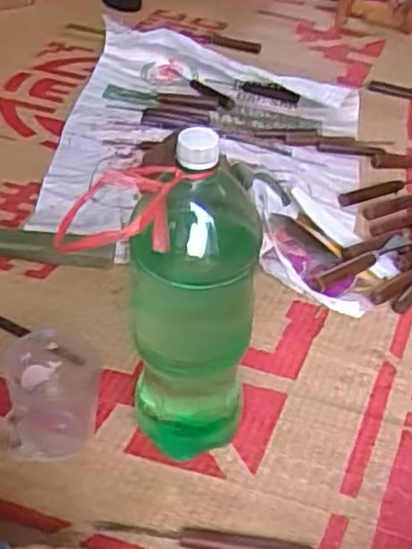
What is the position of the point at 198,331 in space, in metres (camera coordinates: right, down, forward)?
(-0.006, 0.048, 0.584)

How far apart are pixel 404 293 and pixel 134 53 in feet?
2.221

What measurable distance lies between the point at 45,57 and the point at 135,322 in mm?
860

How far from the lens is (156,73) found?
4.104ft

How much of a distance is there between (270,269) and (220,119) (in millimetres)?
376

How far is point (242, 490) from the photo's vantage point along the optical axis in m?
0.650

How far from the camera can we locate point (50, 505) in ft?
2.034

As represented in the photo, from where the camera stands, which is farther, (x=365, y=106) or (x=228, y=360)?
(x=365, y=106)

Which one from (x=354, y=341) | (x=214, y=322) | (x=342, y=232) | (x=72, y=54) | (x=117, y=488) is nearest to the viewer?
(x=214, y=322)

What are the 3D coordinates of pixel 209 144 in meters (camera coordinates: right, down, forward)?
(0.002, -0.087, 0.472)

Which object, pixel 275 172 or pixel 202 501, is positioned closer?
pixel 202 501

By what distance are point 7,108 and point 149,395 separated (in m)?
0.667

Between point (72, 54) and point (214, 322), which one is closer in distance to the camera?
point (214, 322)

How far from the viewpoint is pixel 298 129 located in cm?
114.2

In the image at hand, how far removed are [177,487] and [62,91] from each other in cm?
76.8

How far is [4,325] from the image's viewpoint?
2.586ft

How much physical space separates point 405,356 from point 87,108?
0.662 m

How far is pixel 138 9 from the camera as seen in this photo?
1473mm

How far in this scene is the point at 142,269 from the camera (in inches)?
20.05

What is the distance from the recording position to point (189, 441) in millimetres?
651

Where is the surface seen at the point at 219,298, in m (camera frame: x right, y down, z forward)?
(0.011, 0.019, 0.569)

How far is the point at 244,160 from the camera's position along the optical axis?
1.051 meters

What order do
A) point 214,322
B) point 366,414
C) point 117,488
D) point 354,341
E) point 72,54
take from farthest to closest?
point 72,54
point 354,341
point 366,414
point 117,488
point 214,322
